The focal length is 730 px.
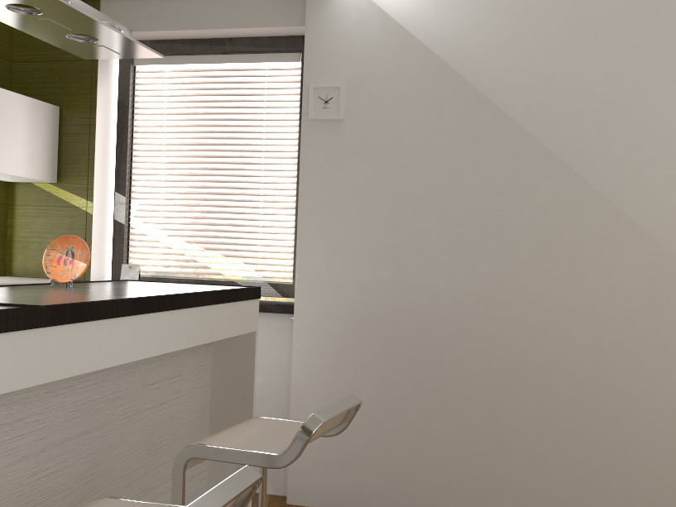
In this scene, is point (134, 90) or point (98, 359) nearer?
point (98, 359)

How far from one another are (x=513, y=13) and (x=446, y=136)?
66 cm

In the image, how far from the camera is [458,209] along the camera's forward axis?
3542 millimetres

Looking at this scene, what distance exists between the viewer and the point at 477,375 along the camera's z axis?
3509 mm

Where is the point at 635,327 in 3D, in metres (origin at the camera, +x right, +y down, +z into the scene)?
(1.37, 0.34, 3.32)

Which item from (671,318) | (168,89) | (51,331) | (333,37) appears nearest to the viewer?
(51,331)

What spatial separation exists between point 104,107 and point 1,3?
6.90ft

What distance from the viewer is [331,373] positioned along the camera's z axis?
3701 millimetres

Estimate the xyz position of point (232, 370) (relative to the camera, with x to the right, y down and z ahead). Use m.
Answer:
(-0.47, 0.52, 3.26)

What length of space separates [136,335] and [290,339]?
5.44 feet

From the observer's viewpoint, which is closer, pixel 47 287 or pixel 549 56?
pixel 47 287

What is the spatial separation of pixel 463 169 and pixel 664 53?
3.42 ft

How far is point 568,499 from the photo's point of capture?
11.1ft

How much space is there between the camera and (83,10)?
7.98 ft

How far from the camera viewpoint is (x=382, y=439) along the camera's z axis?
11.9ft

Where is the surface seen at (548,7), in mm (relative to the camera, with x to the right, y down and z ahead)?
(992, -1163, 3442)

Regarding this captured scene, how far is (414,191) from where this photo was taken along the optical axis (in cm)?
360

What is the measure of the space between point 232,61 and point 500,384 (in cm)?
230

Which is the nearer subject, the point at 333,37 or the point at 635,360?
the point at 635,360

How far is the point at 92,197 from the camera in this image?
4.19m

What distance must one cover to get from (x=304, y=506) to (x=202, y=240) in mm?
1577

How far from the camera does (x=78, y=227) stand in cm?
421

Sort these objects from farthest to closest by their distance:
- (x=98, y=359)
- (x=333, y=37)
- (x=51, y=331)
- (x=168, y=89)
1. (x=168, y=89)
2. (x=333, y=37)
3. (x=98, y=359)
4. (x=51, y=331)
